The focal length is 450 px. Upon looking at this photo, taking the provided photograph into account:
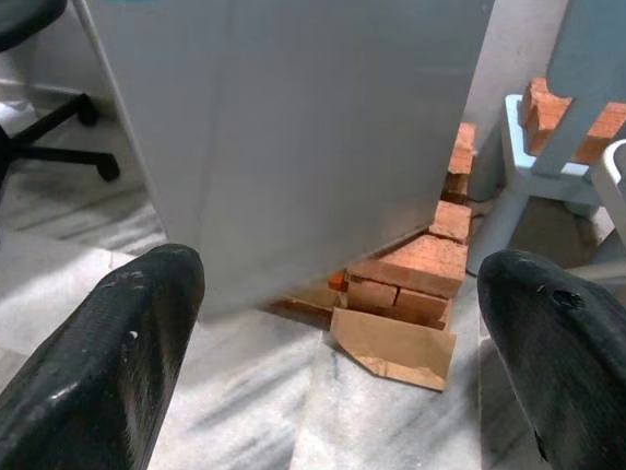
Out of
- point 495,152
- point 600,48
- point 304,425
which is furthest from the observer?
point 495,152

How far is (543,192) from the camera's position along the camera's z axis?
793 mm

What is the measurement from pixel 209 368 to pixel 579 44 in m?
0.781

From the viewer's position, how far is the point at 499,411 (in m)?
0.775

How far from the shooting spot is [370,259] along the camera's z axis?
0.773 metres

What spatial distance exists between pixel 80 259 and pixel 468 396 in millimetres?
870

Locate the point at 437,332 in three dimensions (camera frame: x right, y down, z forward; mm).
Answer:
(222, 175, 790)

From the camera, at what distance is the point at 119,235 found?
105.5cm

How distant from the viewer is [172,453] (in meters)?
0.735

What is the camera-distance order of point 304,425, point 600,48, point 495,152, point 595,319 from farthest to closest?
point 495,152, point 304,425, point 600,48, point 595,319

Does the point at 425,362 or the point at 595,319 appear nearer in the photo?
the point at 595,319

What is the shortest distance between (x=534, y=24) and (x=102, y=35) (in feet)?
2.800

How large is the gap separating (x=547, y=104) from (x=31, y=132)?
1238 millimetres

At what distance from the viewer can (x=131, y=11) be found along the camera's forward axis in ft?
1.053

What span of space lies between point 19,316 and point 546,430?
3.507 ft

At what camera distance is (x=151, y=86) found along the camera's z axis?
0.365 metres

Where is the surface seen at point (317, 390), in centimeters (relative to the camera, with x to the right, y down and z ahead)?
(0.8, 28.4, 80.4)

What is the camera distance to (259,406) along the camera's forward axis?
787 mm

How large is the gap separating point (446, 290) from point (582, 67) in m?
0.388

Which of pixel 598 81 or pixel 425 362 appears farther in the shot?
pixel 425 362

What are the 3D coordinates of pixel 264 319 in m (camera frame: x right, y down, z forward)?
(-0.097, 0.171, 0.895)

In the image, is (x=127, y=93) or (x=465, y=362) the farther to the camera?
(x=465, y=362)

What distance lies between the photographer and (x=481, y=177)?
1.033 metres
